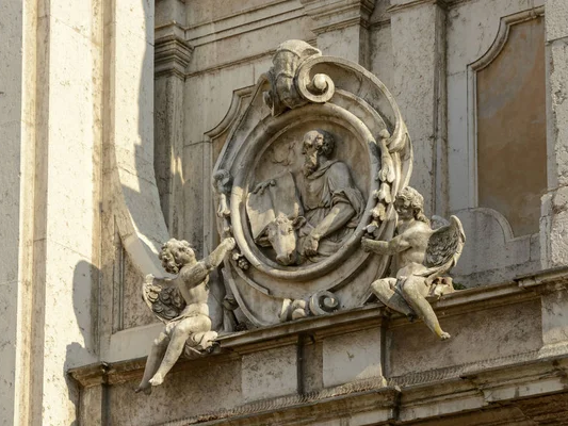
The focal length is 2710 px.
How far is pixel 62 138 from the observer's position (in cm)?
2077

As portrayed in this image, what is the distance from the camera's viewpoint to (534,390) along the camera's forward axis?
17748mm

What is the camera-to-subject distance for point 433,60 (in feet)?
66.5

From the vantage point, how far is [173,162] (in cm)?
2186

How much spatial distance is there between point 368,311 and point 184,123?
384 centimetres

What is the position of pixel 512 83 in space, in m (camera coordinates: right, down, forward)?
(1.68, -0.95, 19.90)

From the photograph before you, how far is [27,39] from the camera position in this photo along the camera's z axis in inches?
823

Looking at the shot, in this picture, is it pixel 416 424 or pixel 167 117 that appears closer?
pixel 416 424

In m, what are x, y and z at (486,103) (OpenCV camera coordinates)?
(1.50, -0.81, 20.00)

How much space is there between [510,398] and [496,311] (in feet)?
2.67

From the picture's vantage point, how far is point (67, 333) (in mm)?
20424

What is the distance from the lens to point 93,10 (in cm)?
2139

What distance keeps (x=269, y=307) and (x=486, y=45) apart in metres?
2.57

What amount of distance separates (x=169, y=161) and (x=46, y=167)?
158 centimetres

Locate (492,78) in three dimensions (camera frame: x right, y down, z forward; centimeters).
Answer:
(155, -100, 2006)

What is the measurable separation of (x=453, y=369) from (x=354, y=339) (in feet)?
2.79

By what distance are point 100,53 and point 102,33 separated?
18cm

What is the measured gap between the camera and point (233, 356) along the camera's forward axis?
19.5 m

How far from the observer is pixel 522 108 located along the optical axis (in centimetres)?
1973
